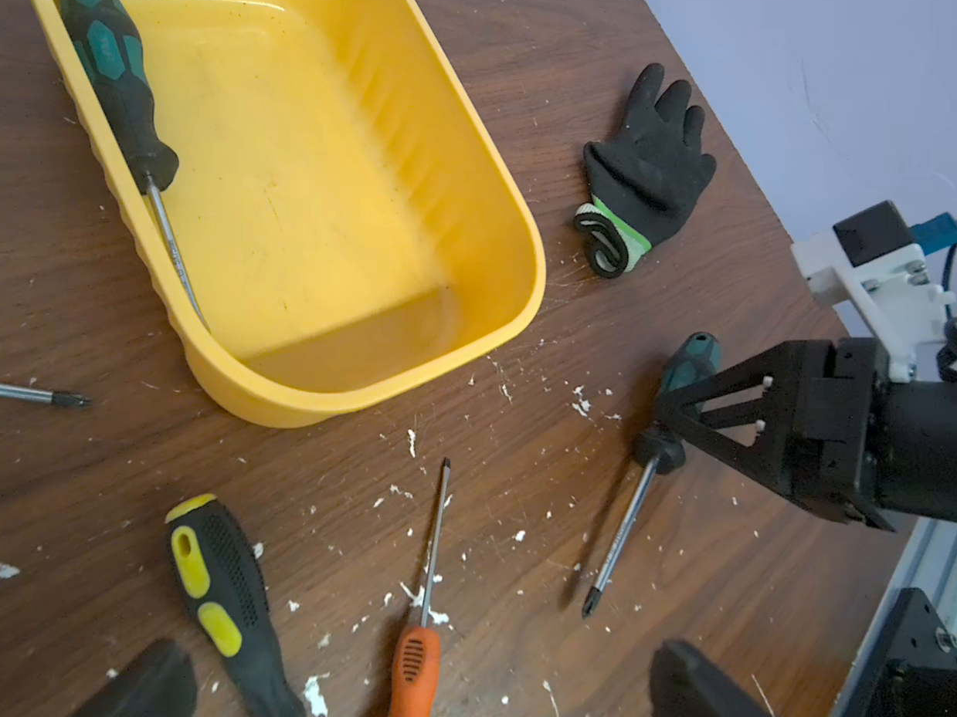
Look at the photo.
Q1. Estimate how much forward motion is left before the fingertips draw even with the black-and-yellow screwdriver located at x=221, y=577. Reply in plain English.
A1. Looking down the gripper's axis, the fingertips are behind the black-and-yellow screwdriver located at x=221, y=577 by 0.062 meters.

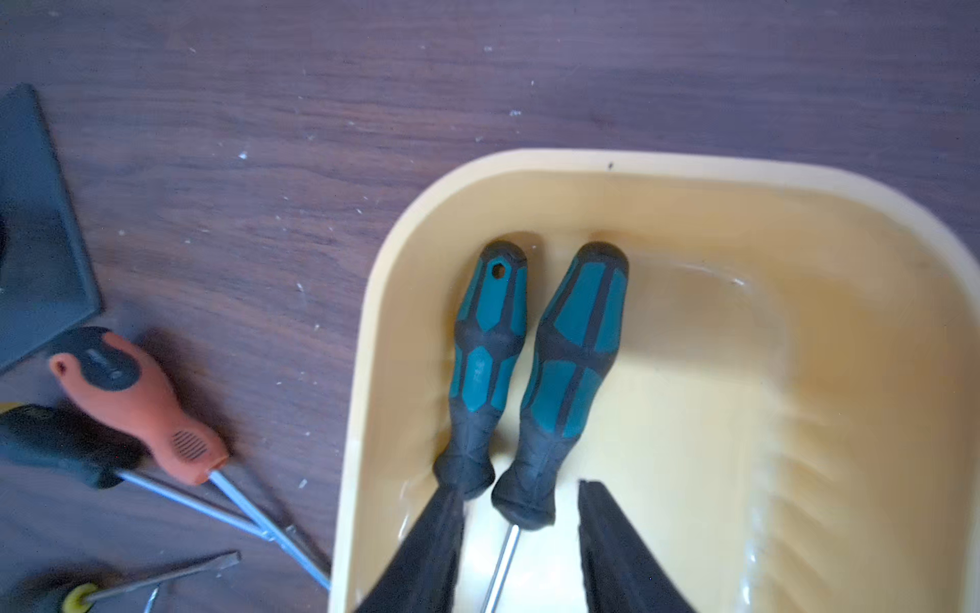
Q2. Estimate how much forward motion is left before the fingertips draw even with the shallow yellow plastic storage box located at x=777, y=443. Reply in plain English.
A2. Looking down the gripper's axis, the fingertips are behind the shallow yellow plastic storage box located at x=777, y=443 by 0.041 meters.

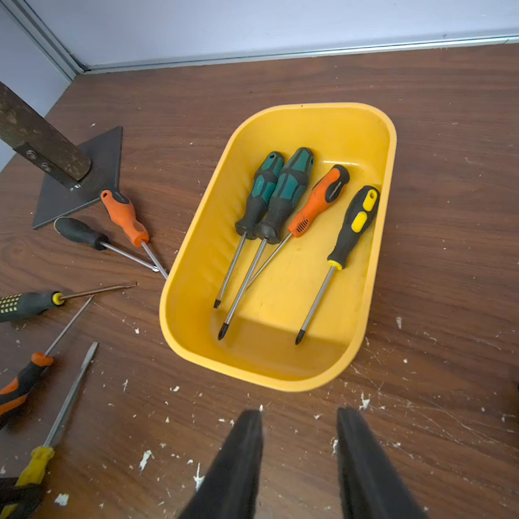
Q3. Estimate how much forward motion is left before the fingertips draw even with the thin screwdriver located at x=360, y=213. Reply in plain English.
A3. Looking down the gripper's axis, the fingertips are behind the thin screwdriver located at x=360, y=213 by 0.204 meters.

